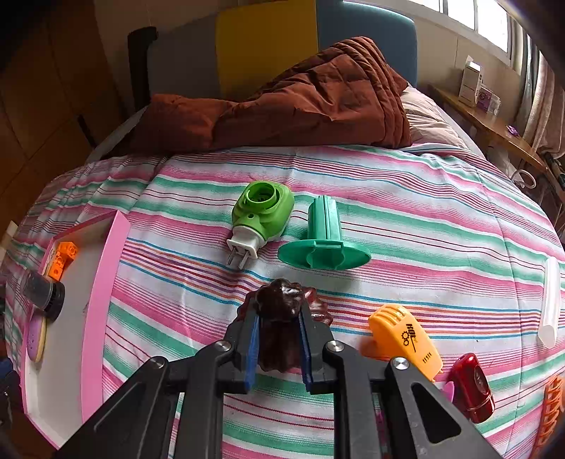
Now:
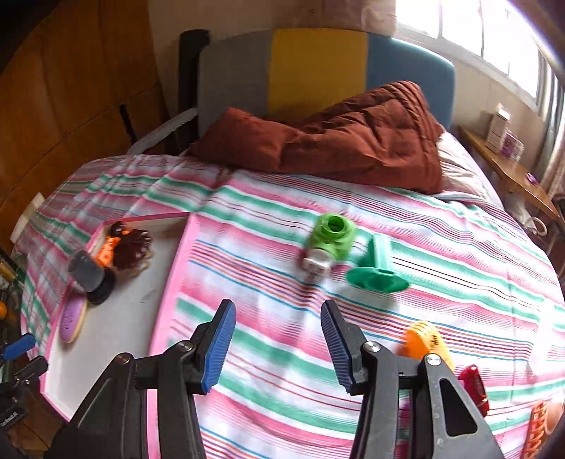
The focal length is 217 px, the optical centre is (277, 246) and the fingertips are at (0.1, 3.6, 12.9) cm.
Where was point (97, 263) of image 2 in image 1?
[47, 280]
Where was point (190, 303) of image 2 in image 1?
[120, 307]
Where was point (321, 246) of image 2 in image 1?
[243, 221]
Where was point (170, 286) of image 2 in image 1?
[94, 292]
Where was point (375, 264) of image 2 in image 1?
[315, 234]
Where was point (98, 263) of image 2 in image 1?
[49, 280]
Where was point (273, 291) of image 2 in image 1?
[197, 283]
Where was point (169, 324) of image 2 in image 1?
[104, 332]
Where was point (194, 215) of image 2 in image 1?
[119, 213]
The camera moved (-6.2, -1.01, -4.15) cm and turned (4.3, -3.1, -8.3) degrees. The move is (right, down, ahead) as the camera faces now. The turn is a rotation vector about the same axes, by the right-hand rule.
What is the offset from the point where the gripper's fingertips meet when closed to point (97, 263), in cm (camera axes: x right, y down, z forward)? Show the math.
Match in image 1: (47, 280)
Lens distortion: too large to triangulate
Depth by eye ~ 20.9 cm
Right of the camera ~ -23.4 cm
Down from the camera ~ 2.3 cm
Offset = (right, down, depth) - fingertips = (-23.4, 2.3, 20.9) - (0.1, 3.6, 12.9) = (-23.5, -1.3, 8.0) cm
If I closed now, would that point be between the fingertips? no
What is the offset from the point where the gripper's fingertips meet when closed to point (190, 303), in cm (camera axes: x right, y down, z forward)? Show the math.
Match in image 1: (120, 307)
Lens distortion: too large to triangulate
Depth by eye ~ 21.3 cm
Right of the camera ~ -9.3 cm
Down from the camera ~ 6.1 cm
Offset = (right, down, depth) - fingertips = (-9.3, 6.1, 21.3) - (0.1, 3.6, 12.9) = (-9.4, 2.5, 8.4) cm
If I closed now, would that point be between the fingertips? no
